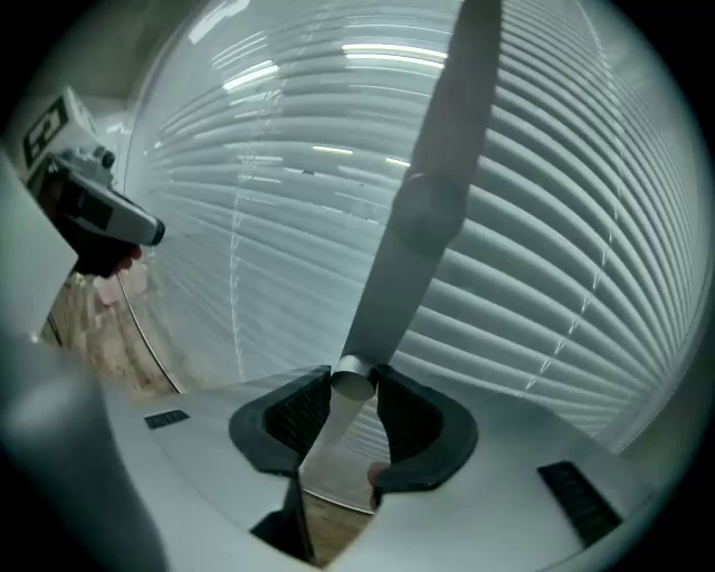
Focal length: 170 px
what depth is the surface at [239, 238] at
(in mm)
Close to 159 millimeters.
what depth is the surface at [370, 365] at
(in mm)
Close to 106 millimeters.
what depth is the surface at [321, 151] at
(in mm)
Close to 112 millimeters.
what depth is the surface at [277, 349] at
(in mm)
Close to 186 millimeters.
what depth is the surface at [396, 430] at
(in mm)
Close to 72 millimeters.
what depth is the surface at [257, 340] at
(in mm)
Close to 194 millimeters.
